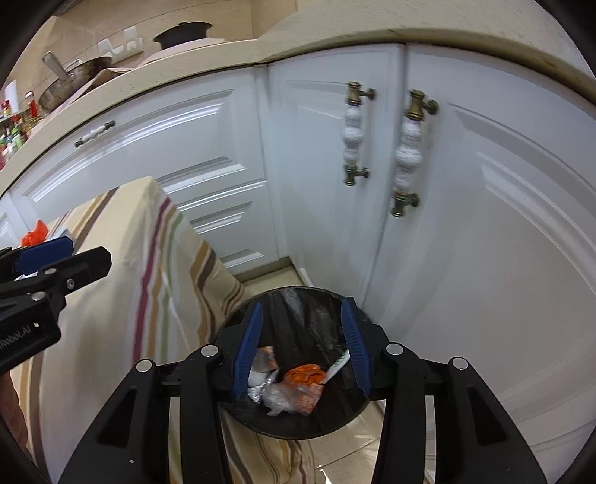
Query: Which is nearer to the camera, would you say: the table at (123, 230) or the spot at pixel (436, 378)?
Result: The spot at pixel (436, 378) is in front.
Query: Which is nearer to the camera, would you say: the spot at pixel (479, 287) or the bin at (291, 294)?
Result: The spot at pixel (479, 287) is in front.
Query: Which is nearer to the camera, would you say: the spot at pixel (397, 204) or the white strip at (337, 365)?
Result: The spot at pixel (397, 204) is in front.
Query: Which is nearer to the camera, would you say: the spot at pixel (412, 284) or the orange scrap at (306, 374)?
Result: The spot at pixel (412, 284) is in front.
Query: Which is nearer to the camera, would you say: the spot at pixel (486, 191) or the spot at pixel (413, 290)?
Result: The spot at pixel (486, 191) is in front.
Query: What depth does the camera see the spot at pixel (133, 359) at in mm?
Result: 140mm.
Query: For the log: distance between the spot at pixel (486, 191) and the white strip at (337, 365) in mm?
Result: Around 342mm, point to point.
